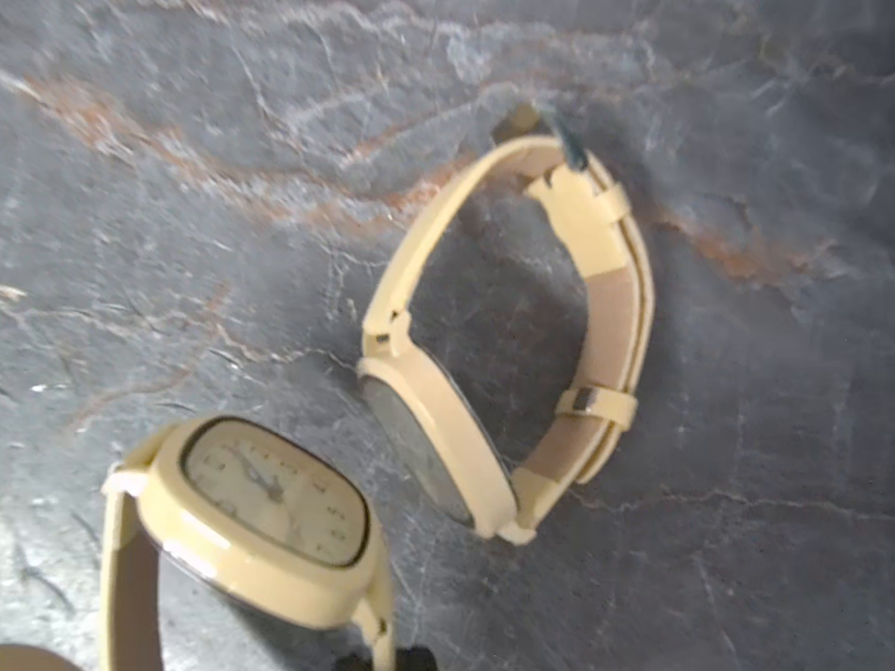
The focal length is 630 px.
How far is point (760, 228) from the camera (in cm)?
12.4
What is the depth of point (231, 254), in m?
0.13
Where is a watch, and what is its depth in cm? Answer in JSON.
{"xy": [419, 405], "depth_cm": 9.4}
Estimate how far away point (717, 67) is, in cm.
12.5
